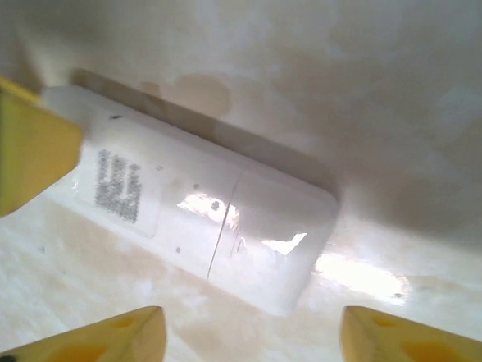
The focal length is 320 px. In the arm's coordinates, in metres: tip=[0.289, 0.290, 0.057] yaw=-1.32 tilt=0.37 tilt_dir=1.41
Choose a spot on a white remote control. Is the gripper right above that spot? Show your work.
White remote control: at (202, 222)
Spot straight below the gripper: (278, 277)
Error right in the picture ≈ -0.029 m
Error up in the picture ≈ 0.019 m
Picture right, in the arm's axes = (cos(yaw), sin(yaw)) = (cos(-1.32), sin(-1.32)) = (0.248, -0.969)
Picture up, in the arm's axes = (-sin(yaw), cos(yaw)) = (0.969, 0.248)
Move = error right × picture right + error up × picture up = -0.029 × (0.248, -0.969) + 0.019 × (0.969, 0.248) = (0.011, 0.033) m
Target = tip + move = (0.289, 0.290) + (0.011, 0.033) = (0.300, 0.323) m
Distance to move = √(0.011² + 0.033²) = 0.035 m
Lined up (within 0.02 m)? 0.035 ≥ 0.02, so no
